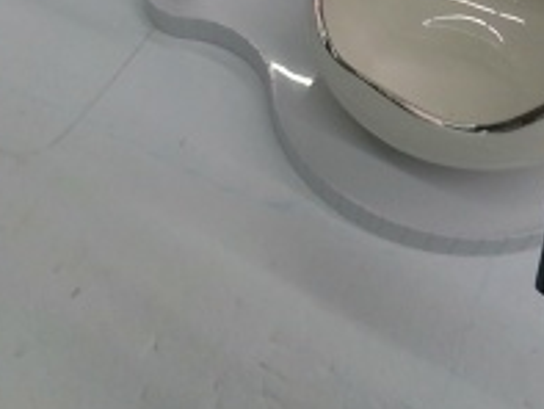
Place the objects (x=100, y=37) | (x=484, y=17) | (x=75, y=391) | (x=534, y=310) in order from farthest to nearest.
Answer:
(x=100, y=37) > (x=484, y=17) > (x=534, y=310) > (x=75, y=391)

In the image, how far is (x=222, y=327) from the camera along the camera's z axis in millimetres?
252

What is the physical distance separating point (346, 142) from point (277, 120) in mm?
34

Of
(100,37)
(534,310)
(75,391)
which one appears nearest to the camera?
(75,391)

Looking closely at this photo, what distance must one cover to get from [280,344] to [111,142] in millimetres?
127

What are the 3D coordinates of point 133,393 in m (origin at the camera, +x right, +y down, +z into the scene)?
(-0.055, 0.074, 0.237)

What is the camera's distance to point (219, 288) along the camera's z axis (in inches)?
10.21

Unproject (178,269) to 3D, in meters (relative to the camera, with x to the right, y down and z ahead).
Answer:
(-0.042, 0.028, 0.263)

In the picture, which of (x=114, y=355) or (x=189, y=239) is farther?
(x=189, y=239)

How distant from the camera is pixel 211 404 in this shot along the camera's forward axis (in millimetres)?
238

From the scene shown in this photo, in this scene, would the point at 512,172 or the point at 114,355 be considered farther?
the point at 512,172

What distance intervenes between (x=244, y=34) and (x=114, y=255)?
13.2 cm

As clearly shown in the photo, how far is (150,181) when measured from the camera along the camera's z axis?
0.928ft

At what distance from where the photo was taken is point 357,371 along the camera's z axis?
247 mm

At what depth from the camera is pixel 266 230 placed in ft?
0.897

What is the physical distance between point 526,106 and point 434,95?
39mm

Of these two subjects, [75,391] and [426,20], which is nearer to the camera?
[75,391]

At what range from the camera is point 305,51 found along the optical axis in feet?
0.998

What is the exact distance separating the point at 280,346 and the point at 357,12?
0.151m

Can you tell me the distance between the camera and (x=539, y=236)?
26.8 cm

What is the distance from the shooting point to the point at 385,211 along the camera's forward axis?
0.265 metres

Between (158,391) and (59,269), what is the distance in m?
0.070

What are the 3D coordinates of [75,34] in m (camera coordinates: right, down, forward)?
(-0.112, -0.097, 0.325)
